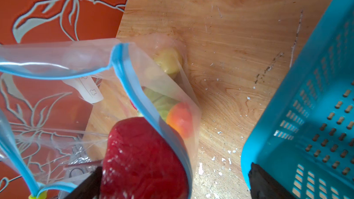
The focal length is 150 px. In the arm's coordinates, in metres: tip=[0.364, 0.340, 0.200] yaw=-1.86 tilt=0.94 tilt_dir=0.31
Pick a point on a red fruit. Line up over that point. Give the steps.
Red fruit: pixel (142, 173)
Spot straight below the gripper: (177, 172)
Error right in the image ≈ 0.002 m
Error up in the image ≈ 0.006 m
Image right, in the arm's axes = (cos(yaw), sin(yaw)) = (cos(-1.86), sin(-1.86)) = (-0.285, -0.958)
Image up, in the arm's axes = (-sin(yaw), cos(yaw)) = (0.958, -0.285)
Move = error right * image right + error up * image up = 0.002 * (-0.285, -0.958) + 0.006 * (0.958, -0.285) = (0.005, -0.004) m
Target = tip + move = (0.364, 0.340) + (0.005, -0.004) = (0.369, 0.336) m
Distance to move = sqrt(0.005^2 + (-0.004)^2) = 0.006 m
Already lined up (within 0.02 m)? 0.006 < 0.02, so yes
